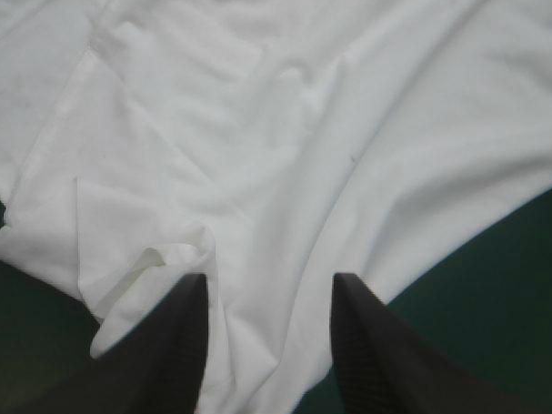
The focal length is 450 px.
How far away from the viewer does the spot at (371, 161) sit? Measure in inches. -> 13.0 in
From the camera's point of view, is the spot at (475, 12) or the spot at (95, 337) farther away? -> the spot at (475, 12)
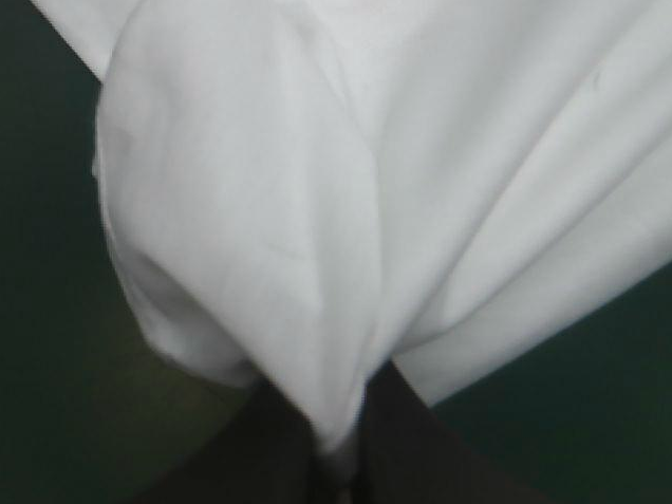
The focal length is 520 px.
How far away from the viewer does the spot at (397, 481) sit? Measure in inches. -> 2.5 in
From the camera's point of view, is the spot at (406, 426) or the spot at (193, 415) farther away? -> the spot at (193, 415)
